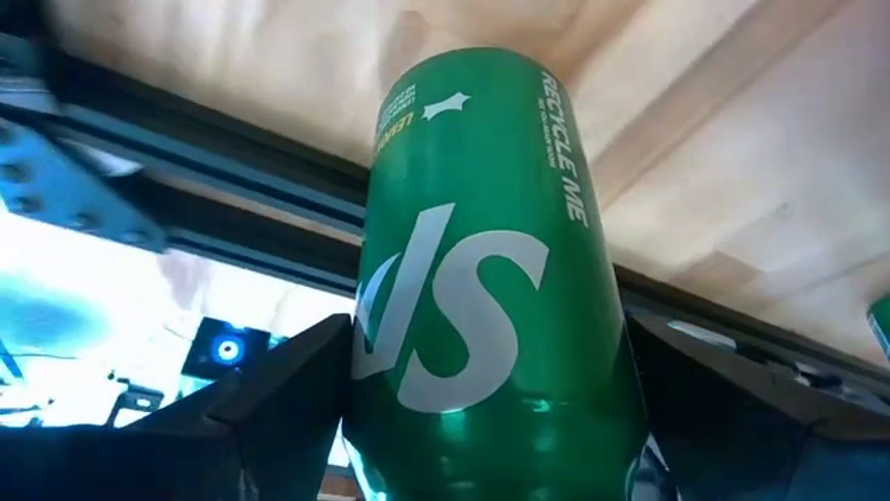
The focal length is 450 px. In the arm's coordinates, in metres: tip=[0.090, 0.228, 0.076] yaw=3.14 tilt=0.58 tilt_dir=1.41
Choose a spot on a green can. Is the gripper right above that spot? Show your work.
Green can: at (479, 265)
Spot straight below the gripper: (501, 117)
Error right in the image ≈ -0.004 m
Error up in the image ≈ 0.029 m (measured parallel to the ground, though from here the point appears below the landing spot)
Image right, in the arm's axes = (cos(yaw), sin(yaw)) = (cos(3.14), sin(3.14)) = (-1.000, 0.002)
Image up, in the arm's axes = (-sin(yaw), cos(yaw)) = (-0.002, -1.000)
Move = error right × image right + error up × image up = -0.004 × (-1.000, 0.002) + 0.029 × (-0.002, -1.000) = (0.004, -0.029) m
New position = tip + move = (0.090, 0.228) + (0.004, -0.029) = (0.094, 0.199) m
Length of the move = √(0.004² + (-0.029)²) = 0.029 m
Lined up (within 0.02 m)? 0.029 ≥ 0.02, so no
